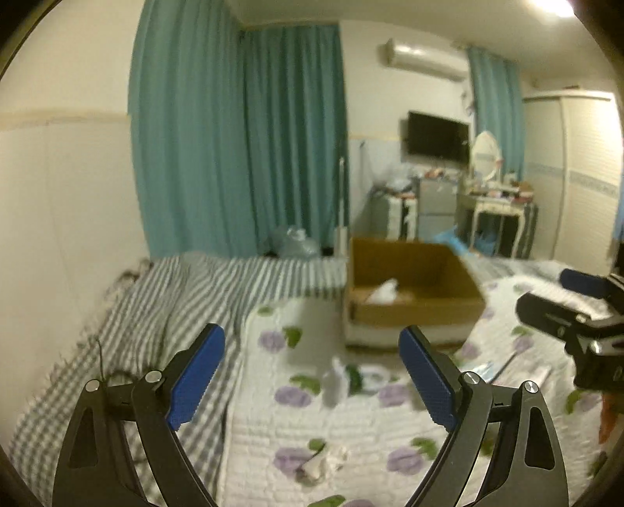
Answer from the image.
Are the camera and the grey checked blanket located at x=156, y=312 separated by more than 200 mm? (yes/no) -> Yes.
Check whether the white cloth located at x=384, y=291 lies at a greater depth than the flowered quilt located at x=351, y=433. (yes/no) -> Yes.
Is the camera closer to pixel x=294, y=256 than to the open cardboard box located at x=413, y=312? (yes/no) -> No.
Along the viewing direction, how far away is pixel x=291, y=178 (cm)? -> 214.2 cm.
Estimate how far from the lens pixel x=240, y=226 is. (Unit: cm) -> 184.7 cm.
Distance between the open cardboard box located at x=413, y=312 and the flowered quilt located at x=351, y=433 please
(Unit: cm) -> 17.8 cm.
